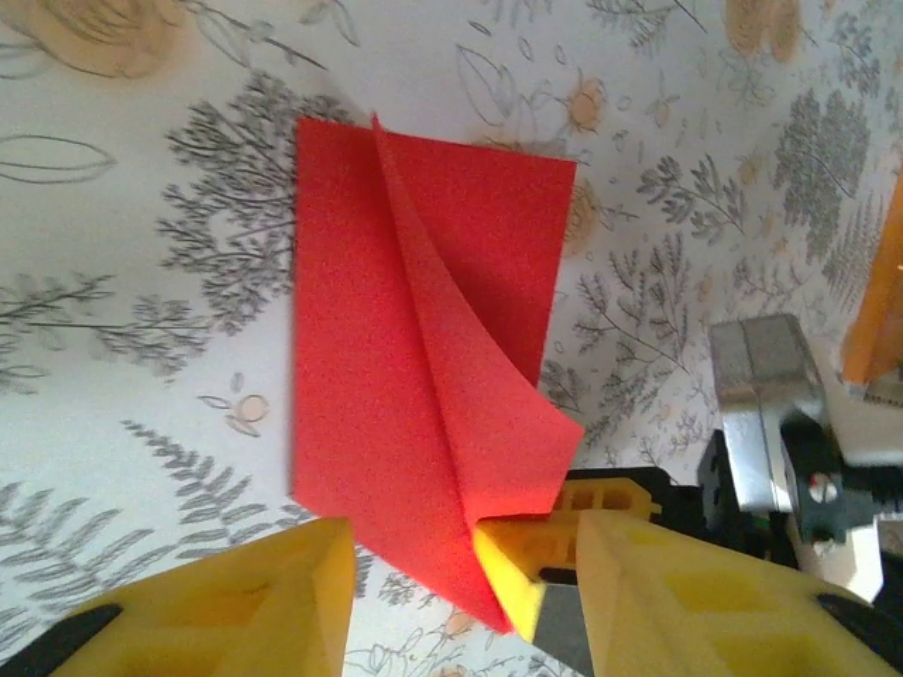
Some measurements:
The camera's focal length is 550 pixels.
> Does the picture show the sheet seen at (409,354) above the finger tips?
Yes.
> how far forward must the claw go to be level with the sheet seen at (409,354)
The remaining forward travel before the fingers are even with the sheet seen at (409,354) is 7.5 centimeters.
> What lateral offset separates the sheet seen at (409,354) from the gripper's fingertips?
The left/right gap between the gripper fingers and the sheet seen at (409,354) measures 1.6 centimeters left.
